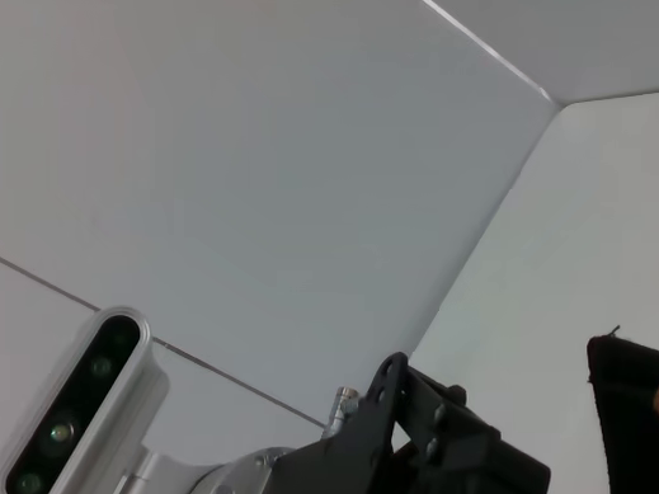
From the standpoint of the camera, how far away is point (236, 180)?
0.72m

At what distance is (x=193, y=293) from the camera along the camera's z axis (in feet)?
2.35

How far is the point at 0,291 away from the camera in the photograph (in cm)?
66.9

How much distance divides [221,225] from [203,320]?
90 mm

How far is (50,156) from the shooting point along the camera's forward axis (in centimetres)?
66.8

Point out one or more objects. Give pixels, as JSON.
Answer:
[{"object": "bag", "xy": [631, 417]}]

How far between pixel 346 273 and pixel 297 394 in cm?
12.8

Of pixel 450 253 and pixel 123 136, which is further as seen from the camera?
pixel 450 253

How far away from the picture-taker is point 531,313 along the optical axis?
63.0cm

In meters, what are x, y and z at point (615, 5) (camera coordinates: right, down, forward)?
(0.211, -0.178, 0.563)

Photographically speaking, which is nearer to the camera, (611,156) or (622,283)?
(622,283)

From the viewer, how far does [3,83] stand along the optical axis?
65.1 cm

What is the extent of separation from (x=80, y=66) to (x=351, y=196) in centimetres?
26.5

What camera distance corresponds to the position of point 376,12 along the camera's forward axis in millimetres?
732

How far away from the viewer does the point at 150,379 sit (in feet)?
0.99

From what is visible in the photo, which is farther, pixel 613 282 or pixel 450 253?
pixel 450 253

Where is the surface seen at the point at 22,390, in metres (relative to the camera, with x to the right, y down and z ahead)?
(-0.265, 0.124, 0.684)

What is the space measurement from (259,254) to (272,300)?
46 millimetres
